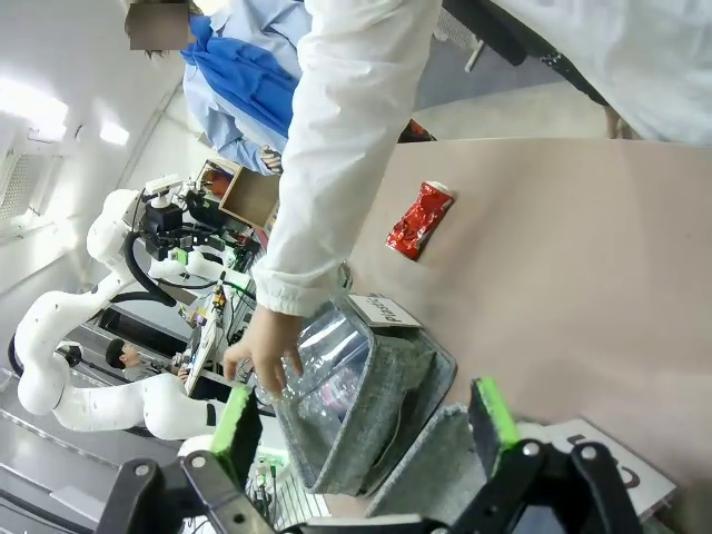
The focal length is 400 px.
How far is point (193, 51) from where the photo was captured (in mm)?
1035

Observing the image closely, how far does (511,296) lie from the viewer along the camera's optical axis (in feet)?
1.371

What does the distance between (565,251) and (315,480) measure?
395mm

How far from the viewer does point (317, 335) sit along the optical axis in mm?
683

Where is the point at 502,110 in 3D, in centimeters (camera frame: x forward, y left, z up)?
(204.5, -82.2, 92.9)

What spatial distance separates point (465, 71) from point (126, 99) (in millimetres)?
3591

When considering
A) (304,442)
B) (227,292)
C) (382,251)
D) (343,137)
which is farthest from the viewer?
(227,292)

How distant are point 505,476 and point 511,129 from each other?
7.016 ft

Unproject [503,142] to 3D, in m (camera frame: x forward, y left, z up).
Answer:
(0.541, -0.214, 0.193)

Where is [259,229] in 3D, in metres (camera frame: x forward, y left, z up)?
(2.572, 0.637, 0.295)

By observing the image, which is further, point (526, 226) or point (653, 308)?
point (526, 226)

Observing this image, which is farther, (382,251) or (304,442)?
(382,251)

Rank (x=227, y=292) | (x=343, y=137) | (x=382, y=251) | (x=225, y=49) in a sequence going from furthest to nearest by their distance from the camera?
(x=227, y=292) → (x=225, y=49) → (x=382, y=251) → (x=343, y=137)

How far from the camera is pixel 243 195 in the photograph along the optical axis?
2.645 meters

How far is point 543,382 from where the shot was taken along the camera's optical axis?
1.098 feet

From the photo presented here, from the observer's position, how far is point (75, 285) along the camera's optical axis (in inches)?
166.34

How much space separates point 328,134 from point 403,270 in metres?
0.315

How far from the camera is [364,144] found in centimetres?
37.6

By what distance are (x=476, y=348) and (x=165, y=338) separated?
5462mm

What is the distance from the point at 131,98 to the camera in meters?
3.855

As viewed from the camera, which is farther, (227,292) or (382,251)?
(227,292)

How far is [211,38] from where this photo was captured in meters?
1.019

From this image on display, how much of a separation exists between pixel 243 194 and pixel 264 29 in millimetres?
1710
